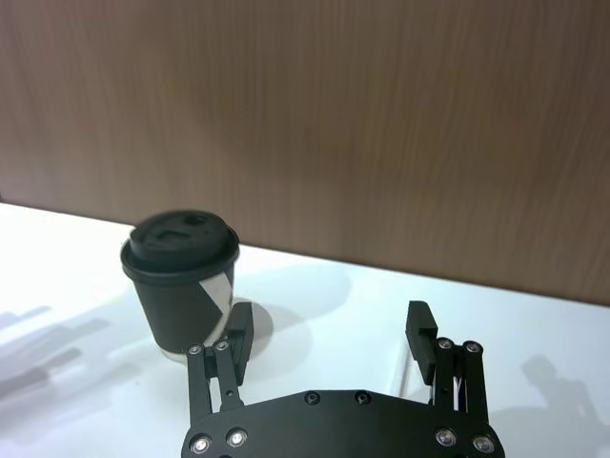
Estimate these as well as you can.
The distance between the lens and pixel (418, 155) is 37.7 cm.
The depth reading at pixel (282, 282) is 41.6 cm.
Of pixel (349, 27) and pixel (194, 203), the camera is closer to pixel (349, 27).
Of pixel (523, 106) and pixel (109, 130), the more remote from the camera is pixel (109, 130).
